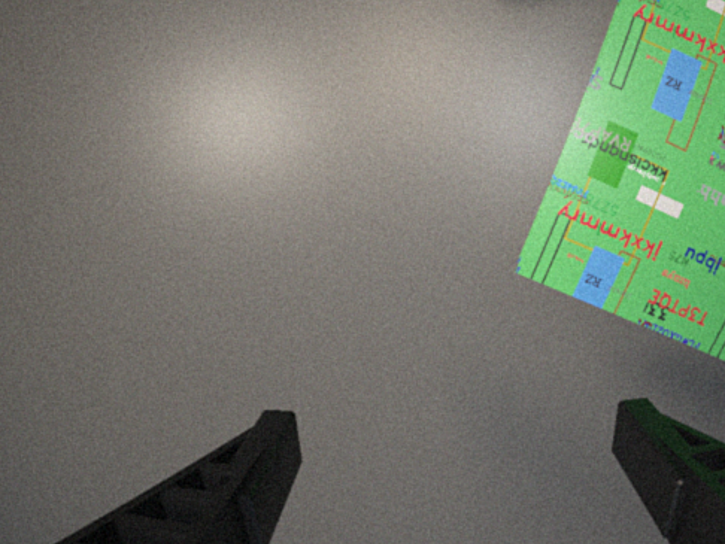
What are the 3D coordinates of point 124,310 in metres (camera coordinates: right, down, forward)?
(-0.135, 0.022, 0.262)

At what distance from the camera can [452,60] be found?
0.572ft

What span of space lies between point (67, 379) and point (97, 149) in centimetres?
16.1

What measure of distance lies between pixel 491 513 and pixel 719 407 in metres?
0.116

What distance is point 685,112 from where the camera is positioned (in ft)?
0.442

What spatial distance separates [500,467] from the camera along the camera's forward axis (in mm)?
207

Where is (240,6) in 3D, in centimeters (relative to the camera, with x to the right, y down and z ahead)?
(-5.7, -11.7, 19.8)

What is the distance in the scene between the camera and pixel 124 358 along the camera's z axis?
27.2 cm

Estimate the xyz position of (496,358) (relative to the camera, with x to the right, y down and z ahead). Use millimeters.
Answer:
(54, 36, 196)

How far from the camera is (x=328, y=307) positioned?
0.216 meters

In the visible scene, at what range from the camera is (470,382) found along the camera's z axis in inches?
7.96

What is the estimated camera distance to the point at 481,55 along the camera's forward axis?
0.170 meters

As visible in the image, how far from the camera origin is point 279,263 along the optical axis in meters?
0.219

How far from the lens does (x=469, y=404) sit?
8.07 inches

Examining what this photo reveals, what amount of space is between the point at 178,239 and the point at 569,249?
7.04 inches
